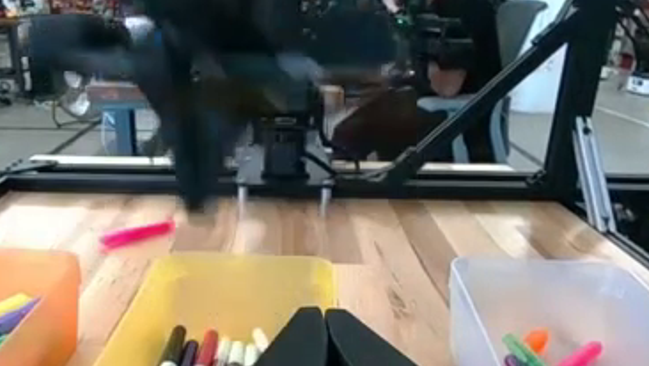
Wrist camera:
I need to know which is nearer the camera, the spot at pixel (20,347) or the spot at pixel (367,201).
The spot at pixel (20,347), it seems.
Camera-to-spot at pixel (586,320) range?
The depth is 17.1 inches.
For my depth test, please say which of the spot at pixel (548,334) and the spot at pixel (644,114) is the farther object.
Looks like the spot at pixel (644,114).
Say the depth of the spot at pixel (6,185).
29.1 inches or so.
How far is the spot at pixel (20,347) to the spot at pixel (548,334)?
Estimated: 14.1 inches.
